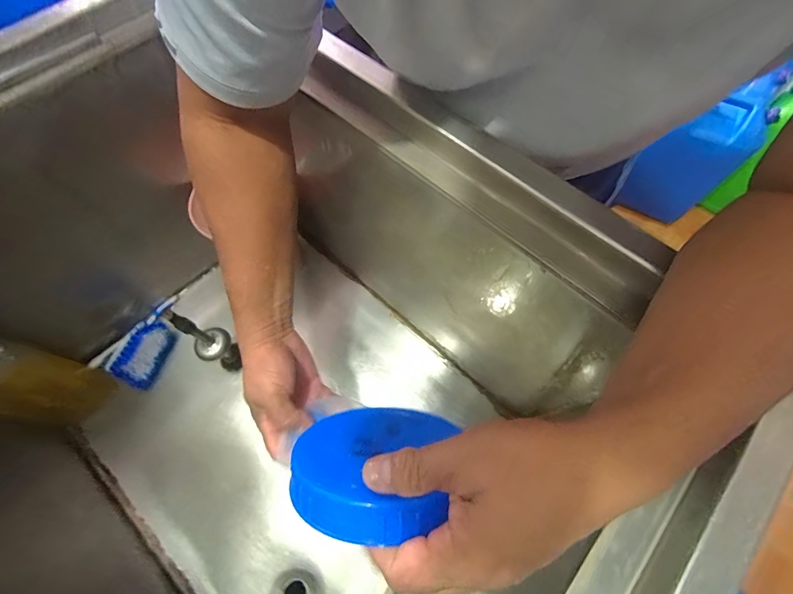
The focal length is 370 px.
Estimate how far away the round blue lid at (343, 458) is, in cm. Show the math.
Edges: (289, 493), (447, 494)
Real span ≈ 10.6 cm
Span in pixels = √((447 − 289)² + (494 − 493)²) = 158 px
Depth = focal length × real span ÷ span in pixels = 370 × 10.6 ÷ 158 = 24.8 cm
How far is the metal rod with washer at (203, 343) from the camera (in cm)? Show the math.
Edges: (163, 317), (239, 349)
Real span ≈ 12.7 cm
Span in pixels = √((239 − 163)² + (349 − 317)²) = 82 px
Depth = focal length × real span ÷ span in pixels = 370 × 12.7 ÷ 82 = 57.3 cm
